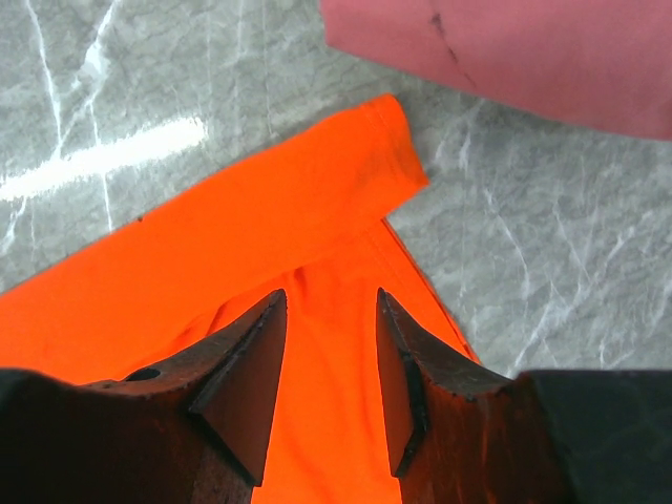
Could you tell me how far apart the spot at column 373, row 188 and the spot at column 347, row 368 really are in cm? Answer in JSON.
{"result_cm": 12.7}
depth from camera for the spot at column 373, row 188
[cm] Answer in JSON.
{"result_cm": 25.5}
Okay, the spot at column 347, row 368 versus the spot at column 237, row 83: which one's closer to the camera? Answer in JSON.
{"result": "spot at column 237, row 83"}
is the spot at column 612, row 200 further away than 59 cm from cam
Answer in JSON.
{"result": false}
is the camera less than 10 cm away from the spot at column 23, row 177
Answer in JSON.
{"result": false}
What distance separates the spot at column 335, row 67 from the camera in cm? Answer in JSON.
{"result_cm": 23.4}
